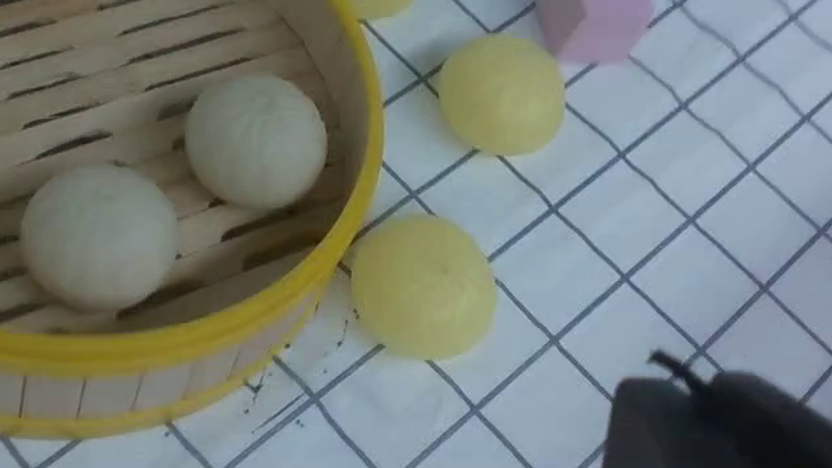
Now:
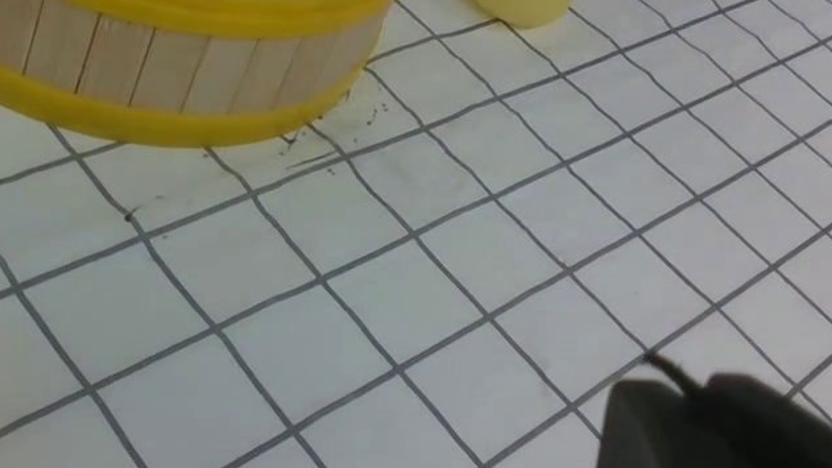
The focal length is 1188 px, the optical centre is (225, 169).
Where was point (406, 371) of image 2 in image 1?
out of view
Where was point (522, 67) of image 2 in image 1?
[510, 210]
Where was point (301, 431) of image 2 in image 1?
out of view
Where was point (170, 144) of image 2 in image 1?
[127, 432]
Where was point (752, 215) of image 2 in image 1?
[758, 357]
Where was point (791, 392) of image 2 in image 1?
out of view
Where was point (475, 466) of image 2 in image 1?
out of view
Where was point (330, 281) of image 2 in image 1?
out of view
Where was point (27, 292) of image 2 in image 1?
out of view
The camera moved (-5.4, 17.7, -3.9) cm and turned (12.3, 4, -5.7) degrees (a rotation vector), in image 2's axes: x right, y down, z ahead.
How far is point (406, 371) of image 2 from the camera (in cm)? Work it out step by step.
In image 1: out of view, so can't triangulate
Depth ≈ 37.4 cm
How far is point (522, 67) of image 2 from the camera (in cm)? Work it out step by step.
In image 1: (510, 210)
Lens distortion: small
Corrected for the turn = (510, 210) rotated by (-12.3, -4, 5.7) degrees = (413, 493)
Disparity in y = 493 − 67 = 426 px
Pixels from centre = 493 − 169 = 324 px
Depth = (focal length × move down − pixels from centre × move ahead) / disparity = (1188 × 17.7 − 324 × (-3.9)) / 426 = (21027.6 − (-1263.6)) / 426 = 22291.2 / 426 = 52.3 cm
